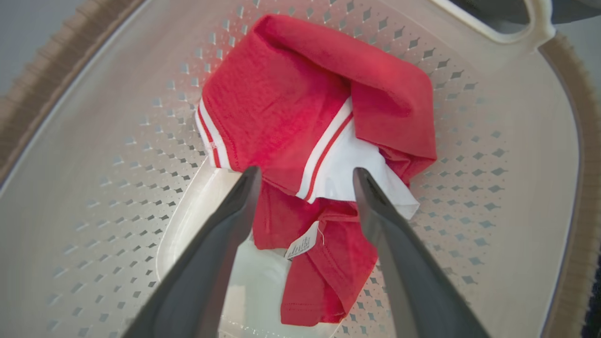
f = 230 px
depth from camera for pixel [497, 212]
[cm] Roughly is fine. Write numbers in words.
=> sixteen centimetres
Which object, pixel [488, 299] or pixel [430, 118], has more distance to the camera?
=> pixel [430, 118]
which of pixel [493, 182] and pixel [514, 18] does the camera see from farther away
=> pixel [493, 182]
From the camera, how far is pixel [478, 211] (cm)? Roughly is fine. Write numbers in words.
=> eighteen centimetres
